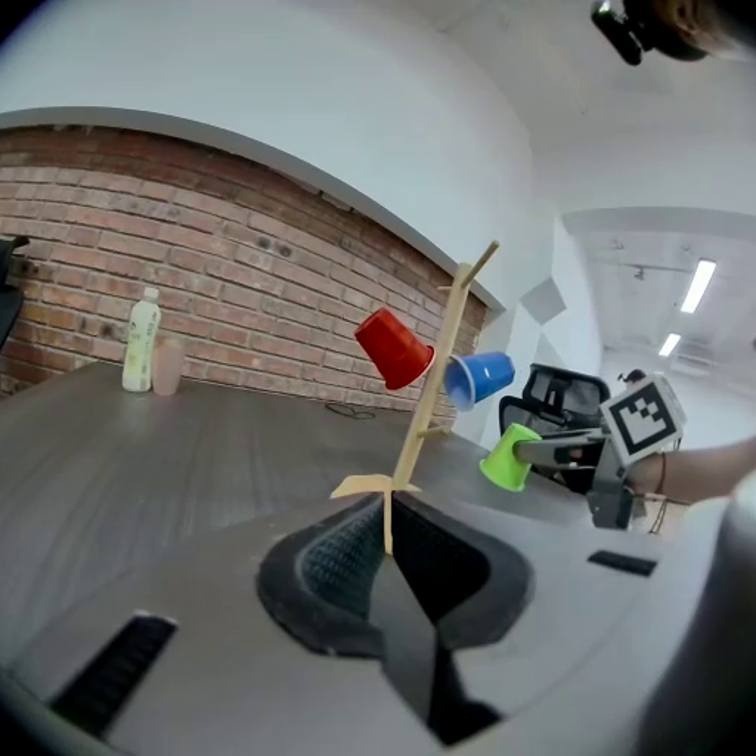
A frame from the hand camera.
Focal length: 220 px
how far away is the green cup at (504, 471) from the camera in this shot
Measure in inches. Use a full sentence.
The green cup at (504, 471) sits 10.3 inches from the camera.

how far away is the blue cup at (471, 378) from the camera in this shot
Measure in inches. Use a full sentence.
The blue cup at (471, 378) sits 9.3 inches from the camera.

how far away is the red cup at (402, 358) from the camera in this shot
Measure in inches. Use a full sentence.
The red cup at (402, 358) sits 9.2 inches from the camera.

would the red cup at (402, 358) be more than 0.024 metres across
Yes

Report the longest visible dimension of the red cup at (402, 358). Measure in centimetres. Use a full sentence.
In the real world, the longest dimension of the red cup at (402, 358) is about 8.3 centimetres.

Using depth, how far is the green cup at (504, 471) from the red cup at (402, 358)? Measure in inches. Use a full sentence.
distance from the green cup at (504, 471) to the red cup at (402, 358) is roughly 8.1 inches

